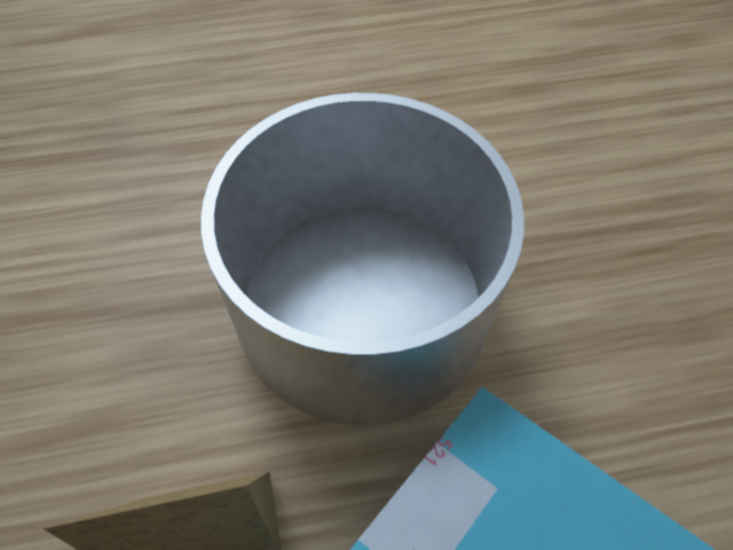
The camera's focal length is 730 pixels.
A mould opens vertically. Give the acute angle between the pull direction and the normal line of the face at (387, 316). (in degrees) About 0 deg
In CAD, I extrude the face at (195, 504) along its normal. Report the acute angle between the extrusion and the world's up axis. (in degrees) About 90 deg
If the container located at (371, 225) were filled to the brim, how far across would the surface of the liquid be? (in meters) About 0.102 m
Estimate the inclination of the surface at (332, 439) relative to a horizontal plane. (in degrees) About 0 deg
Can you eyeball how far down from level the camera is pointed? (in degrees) About 58 deg
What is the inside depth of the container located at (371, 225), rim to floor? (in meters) About 0.065 m
